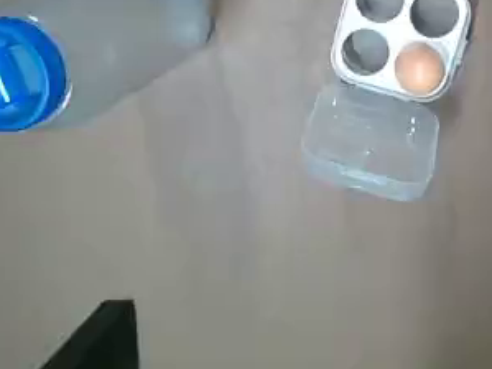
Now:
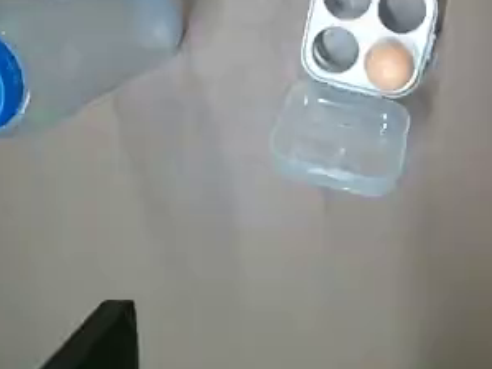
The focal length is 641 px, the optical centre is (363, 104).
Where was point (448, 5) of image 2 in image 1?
[479, 10]
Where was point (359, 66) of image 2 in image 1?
[389, 69]
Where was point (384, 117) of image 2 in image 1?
[412, 121]
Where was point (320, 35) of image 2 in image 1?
[350, 37]
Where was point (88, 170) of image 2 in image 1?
[109, 165]
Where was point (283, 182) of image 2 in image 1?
[306, 182]
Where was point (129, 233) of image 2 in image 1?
[148, 229]
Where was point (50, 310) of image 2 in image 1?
[65, 304]
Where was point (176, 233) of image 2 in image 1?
[196, 230]
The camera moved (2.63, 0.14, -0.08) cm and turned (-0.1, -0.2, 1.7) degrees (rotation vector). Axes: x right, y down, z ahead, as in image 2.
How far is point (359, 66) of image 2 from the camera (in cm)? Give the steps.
Same point in image 1: (389, 69)
Lens distortion: small
Without the rotation = (389, 69) rotated by (0.1, 0.2, -1.7) degrees = (390, 67)
Parallax in x = 390 - 359 = 31 px
Pixels from centre = 390 - 363 = 27 px
Depth = (focal length * move right - pixels from centre * move ahead) / parallax = (641 * 2.63 - 27 * (-0.08)) / 31 = (1685.83 - (-2.16)) / 31 = 1687.99 / 31 = 54.5 cm
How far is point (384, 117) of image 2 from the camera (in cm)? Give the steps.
Same point in image 1: (412, 121)
Lens distortion: small
Without the rotation = (412, 121) rotated by (0.1, 0.2, -1.7) degrees = (415, 118)
Parallax in x = 415 - 384 = 31 px
Pixels from centre = 415 - 363 = 52 px
Depth = (focal length * move right - pixels from centre * move ahead) / parallax = (641 * 2.63 - 52 * (-0.08)) / 31 = (1685.83 - (-4.16)) / 31 = 1689.99 / 31 = 54.5 cm
